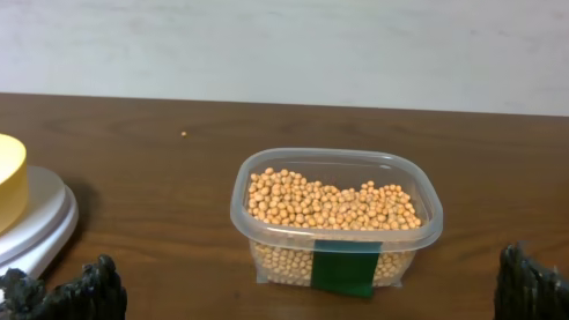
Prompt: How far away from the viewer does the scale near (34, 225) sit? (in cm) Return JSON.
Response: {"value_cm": 30.0}

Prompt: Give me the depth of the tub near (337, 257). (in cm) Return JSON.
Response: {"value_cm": 26.2}

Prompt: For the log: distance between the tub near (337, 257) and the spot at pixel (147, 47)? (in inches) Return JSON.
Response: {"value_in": 18.4}

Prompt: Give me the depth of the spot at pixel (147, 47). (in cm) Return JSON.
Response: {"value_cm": 58.0}

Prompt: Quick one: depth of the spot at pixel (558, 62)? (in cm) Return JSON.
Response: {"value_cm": 58.7}

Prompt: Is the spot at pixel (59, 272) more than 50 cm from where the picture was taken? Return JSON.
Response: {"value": false}

